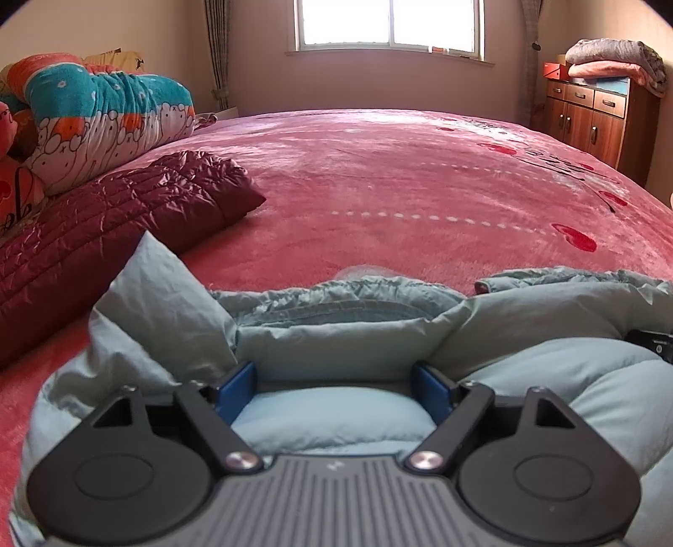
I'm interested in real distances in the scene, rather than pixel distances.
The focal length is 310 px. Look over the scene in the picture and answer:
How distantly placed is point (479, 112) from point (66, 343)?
2498 mm

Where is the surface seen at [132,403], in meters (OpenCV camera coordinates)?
(-0.060, 0.032, 0.076)

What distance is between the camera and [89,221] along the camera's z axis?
22.6 cm

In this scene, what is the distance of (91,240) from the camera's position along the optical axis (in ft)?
0.70

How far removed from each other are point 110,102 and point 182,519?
2.928 feet

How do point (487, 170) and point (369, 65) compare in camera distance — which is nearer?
point (487, 170)

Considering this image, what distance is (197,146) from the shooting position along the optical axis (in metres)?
0.65

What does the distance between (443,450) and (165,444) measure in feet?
0.22

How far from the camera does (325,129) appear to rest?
2.182 ft

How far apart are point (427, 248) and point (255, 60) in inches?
88.89

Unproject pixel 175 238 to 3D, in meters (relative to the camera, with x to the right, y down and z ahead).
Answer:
(-0.145, -0.053, 0.257)

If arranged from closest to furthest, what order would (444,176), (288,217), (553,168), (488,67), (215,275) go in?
(215,275)
(288,217)
(444,176)
(553,168)
(488,67)

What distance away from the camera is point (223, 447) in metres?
0.07

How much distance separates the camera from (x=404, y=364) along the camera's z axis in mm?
133

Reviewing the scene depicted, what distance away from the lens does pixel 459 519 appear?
45mm

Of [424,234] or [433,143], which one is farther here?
[433,143]

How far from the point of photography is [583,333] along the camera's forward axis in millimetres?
137

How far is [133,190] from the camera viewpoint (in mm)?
272

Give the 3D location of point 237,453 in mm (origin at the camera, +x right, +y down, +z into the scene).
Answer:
(-23, 37, 65)

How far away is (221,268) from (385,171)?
26.5 centimetres

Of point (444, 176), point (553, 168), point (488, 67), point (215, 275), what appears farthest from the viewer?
point (488, 67)

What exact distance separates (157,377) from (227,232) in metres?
0.21

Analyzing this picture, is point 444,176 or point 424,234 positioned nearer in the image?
point 424,234
